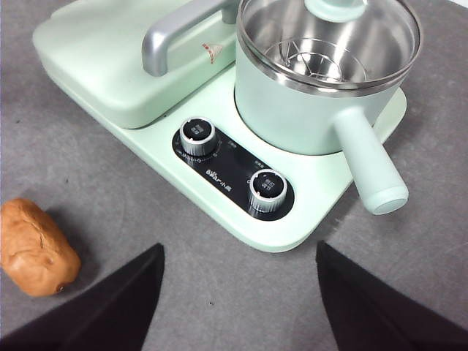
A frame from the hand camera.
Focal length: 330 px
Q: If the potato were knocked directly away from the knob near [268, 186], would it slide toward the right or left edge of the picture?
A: Left.
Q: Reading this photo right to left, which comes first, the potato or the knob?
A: The knob.
